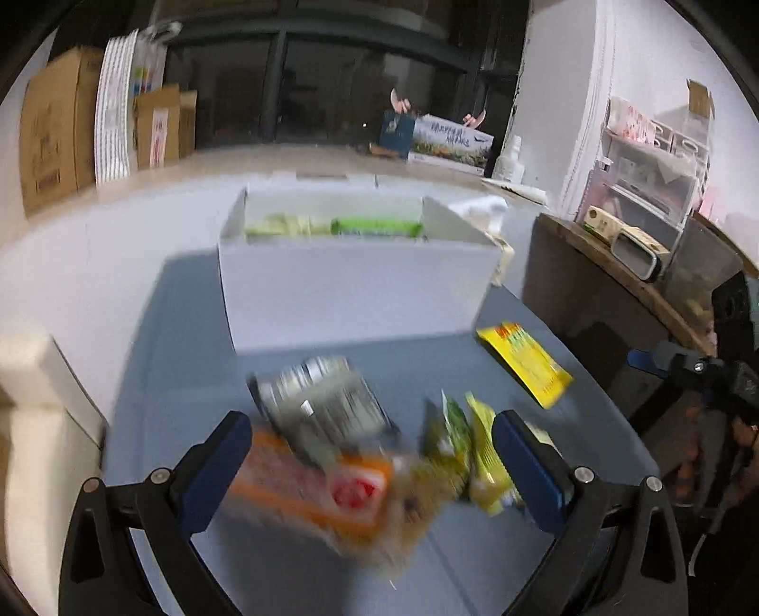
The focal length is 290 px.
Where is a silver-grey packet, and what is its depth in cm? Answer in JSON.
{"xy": [328, 403], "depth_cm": 19.4}
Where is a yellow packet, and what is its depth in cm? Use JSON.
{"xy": [527, 365], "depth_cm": 31.4}
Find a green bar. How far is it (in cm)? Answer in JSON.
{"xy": [375, 227], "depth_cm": 42.9}
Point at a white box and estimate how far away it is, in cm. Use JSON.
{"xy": [351, 294], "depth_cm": 27.5}
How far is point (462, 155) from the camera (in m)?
0.790
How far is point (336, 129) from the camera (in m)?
0.837
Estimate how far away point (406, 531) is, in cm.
15.5
